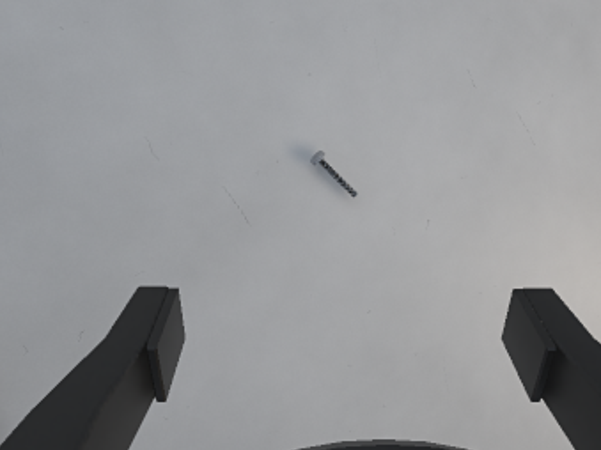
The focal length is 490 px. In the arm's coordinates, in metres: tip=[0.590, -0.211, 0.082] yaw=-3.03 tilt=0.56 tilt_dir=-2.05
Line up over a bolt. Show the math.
Bolt: pixel (332, 172)
Going straight down, the gripper lands at: (264, 258)
Error right in the image ≈ 0.030 m
Error up in the image ≈ 0.038 m
Image right, in the arm's axes = (cos(yaw), sin(yaw)) = (cos(-3.03), sin(-3.03)) = (-0.994, -0.111)
Image up, in the arm's axes = (-sin(yaw), cos(yaw)) = (0.111, -0.994)
Move = error right × image right + error up × image up = 0.030 × (-0.994, -0.111) + 0.038 × (0.111, -0.994) = (-0.026, -0.041) m
New position = tip + move = (0.590, -0.211) + (-0.026, -0.041) = (0.564, -0.252) m
Distance to move = √((-0.026)² + (-0.041)²) = 0.049 m
Lined up before the move (within 0.02 m)? 0.049 ≥ 0.02, so no
